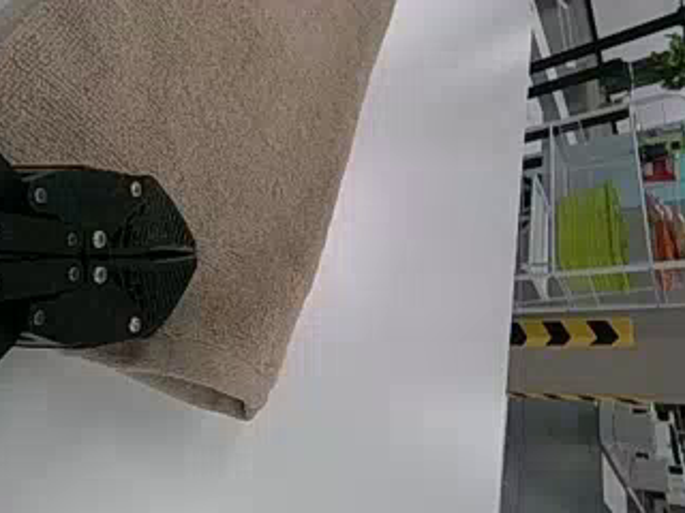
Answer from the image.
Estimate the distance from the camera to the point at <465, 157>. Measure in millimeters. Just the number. 489
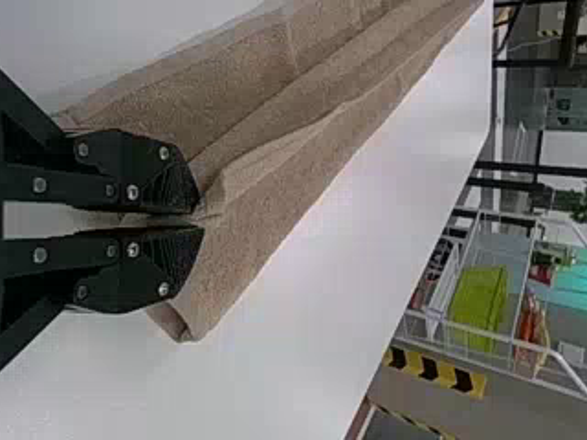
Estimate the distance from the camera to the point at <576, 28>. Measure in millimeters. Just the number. 1564
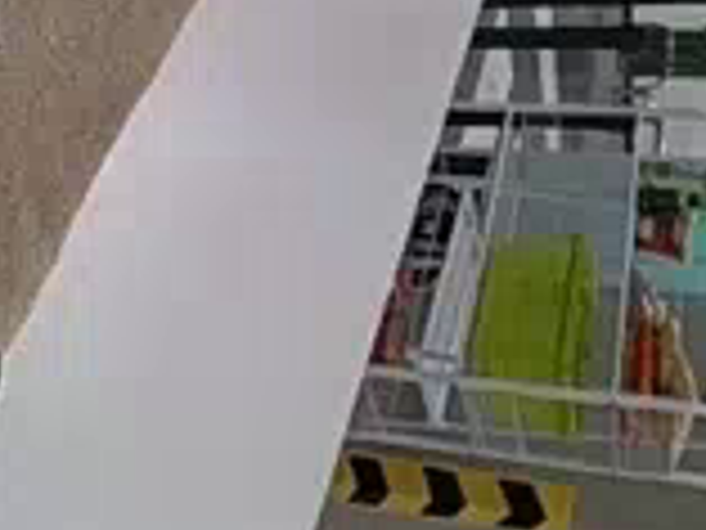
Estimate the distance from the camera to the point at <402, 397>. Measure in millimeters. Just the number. 2353
